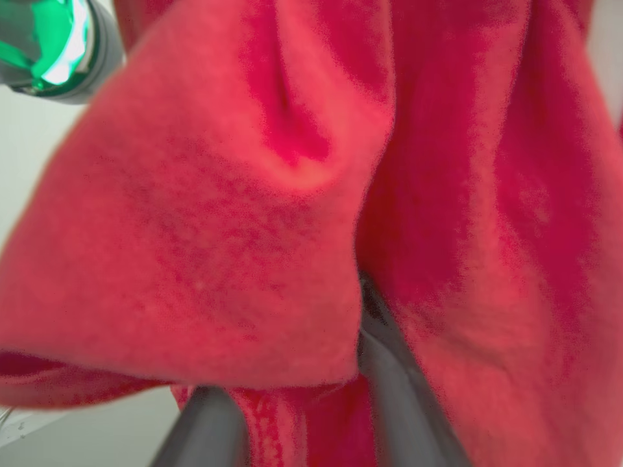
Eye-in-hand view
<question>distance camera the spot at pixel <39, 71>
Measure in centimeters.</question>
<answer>9.4 centimeters</answer>
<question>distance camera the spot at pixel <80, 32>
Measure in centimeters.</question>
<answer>9.4 centimeters</answer>
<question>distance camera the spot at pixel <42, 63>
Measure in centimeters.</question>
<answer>9.4 centimeters</answer>
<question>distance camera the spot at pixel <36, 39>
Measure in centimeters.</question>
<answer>9.0 centimeters</answer>
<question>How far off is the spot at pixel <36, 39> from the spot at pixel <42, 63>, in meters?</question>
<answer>0.007 meters</answer>
